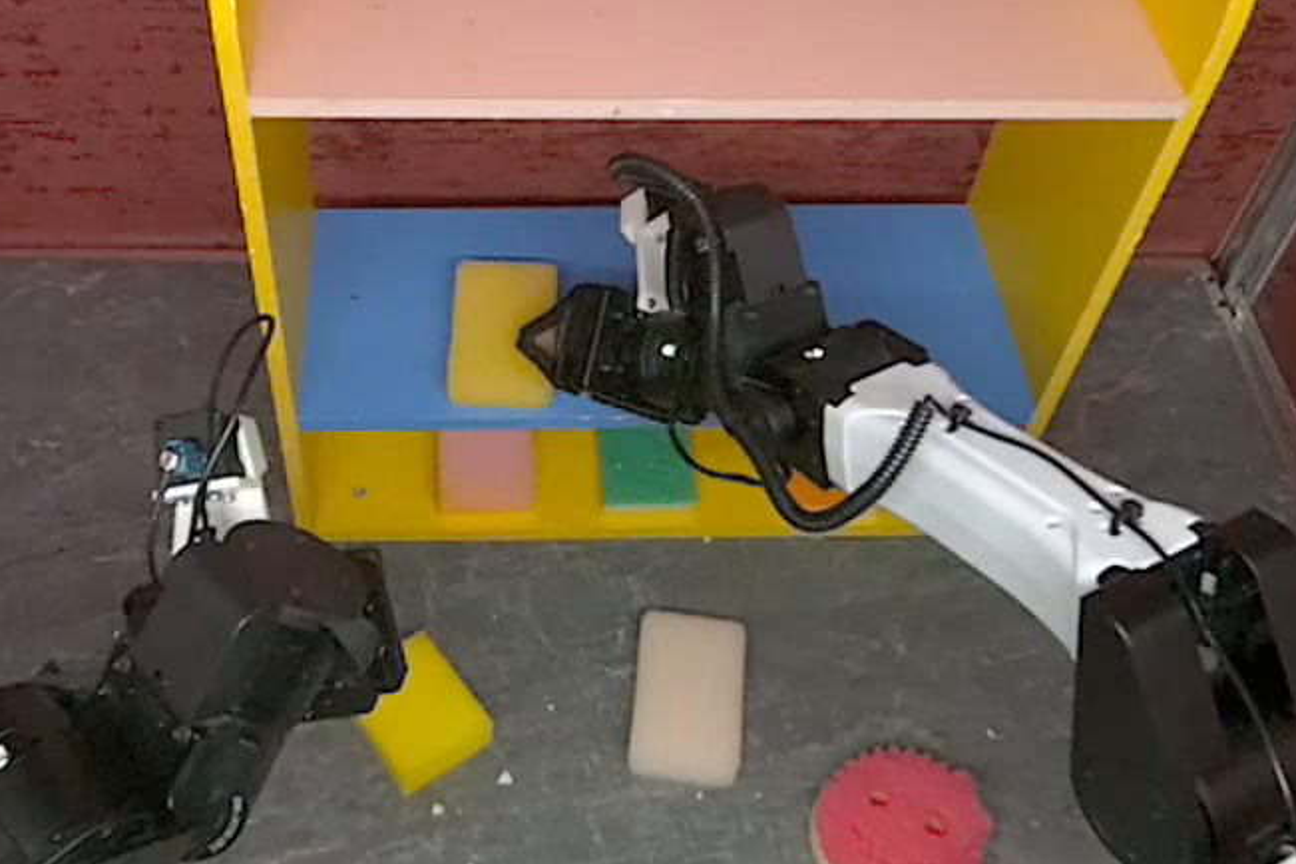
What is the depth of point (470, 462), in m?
1.058
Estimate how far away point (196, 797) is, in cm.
53.4
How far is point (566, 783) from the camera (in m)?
0.938
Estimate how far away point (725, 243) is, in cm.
74.8
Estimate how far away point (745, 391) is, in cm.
73.8
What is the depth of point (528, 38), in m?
0.779
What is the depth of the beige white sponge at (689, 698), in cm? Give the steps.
True span ≈ 12.0 cm
Edge pixels: (689, 612), (689, 785)
Span in pixels = 785 - 612 = 173 px
Focal length ≈ 1440 px
Distance = focal length · true span / span in pixels = 1440 · 12.0 / 173 = 99.9 cm
